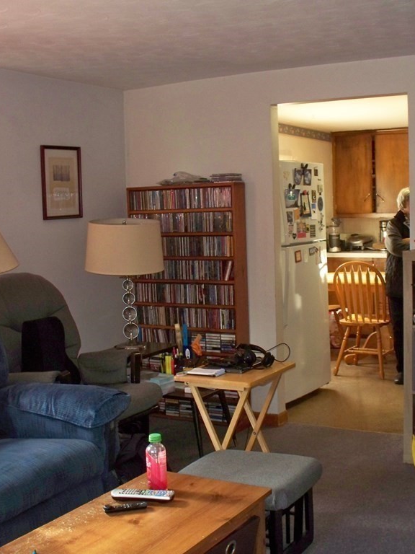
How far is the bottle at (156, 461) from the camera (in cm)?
267.0
